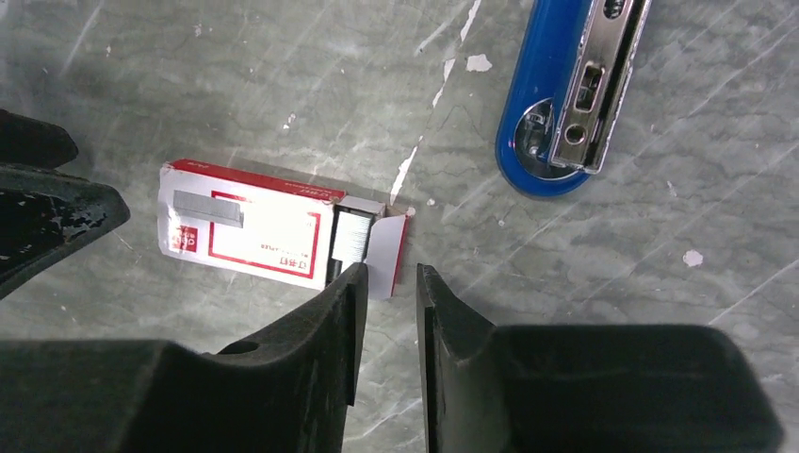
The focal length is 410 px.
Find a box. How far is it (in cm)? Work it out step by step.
Location: (275, 228)
Opposite edges: (158, 204), (401, 254)
Size in the image = √((401 − 158)² + (254 − 204)²) = 248 px
Real size ≈ 9.6 cm
Depth = focal length × real size ÷ size in the image = 410 × 9.6 ÷ 248 = 15.9 cm
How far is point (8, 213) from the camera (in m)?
0.105
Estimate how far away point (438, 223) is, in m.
0.165
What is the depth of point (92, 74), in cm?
16.2
